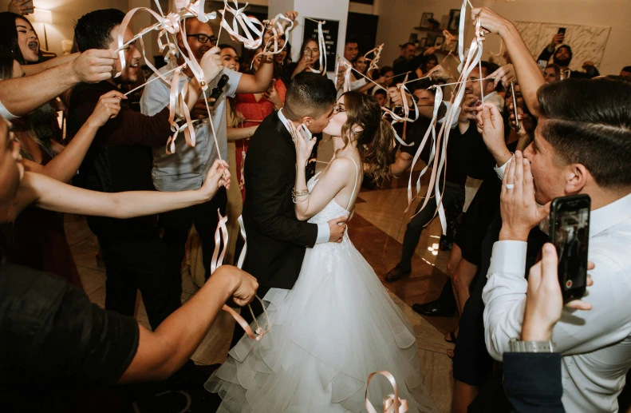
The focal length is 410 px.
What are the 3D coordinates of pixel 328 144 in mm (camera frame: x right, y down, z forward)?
(148, -721, 4777)

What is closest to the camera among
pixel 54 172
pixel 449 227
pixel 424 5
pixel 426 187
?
pixel 54 172

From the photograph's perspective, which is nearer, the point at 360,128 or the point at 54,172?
the point at 54,172

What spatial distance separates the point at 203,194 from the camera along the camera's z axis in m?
1.60

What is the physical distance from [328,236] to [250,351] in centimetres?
70

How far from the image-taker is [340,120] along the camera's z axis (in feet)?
7.46

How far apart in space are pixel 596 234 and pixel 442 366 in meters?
1.85

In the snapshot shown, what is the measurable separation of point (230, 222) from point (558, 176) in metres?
2.61

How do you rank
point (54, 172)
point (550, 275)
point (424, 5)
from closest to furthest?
point (550, 275), point (54, 172), point (424, 5)

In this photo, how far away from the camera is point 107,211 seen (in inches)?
60.9

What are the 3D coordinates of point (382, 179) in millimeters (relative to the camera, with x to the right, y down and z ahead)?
(429, -174, 2641)

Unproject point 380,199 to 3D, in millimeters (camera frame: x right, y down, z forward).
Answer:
(899, -99, 5672)

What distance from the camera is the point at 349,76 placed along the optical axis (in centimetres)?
333

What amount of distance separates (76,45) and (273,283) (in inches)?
70.0

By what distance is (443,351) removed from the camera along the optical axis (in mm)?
2867

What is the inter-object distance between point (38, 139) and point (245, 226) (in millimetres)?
1250

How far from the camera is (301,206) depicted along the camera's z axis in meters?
2.09

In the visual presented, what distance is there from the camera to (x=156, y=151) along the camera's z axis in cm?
260

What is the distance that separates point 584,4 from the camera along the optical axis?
7.27 meters

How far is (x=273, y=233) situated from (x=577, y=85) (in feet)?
4.52

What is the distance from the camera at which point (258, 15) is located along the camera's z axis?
507 inches

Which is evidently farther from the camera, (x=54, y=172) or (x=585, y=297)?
(x=54, y=172)

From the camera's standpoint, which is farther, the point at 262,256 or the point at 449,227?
the point at 449,227
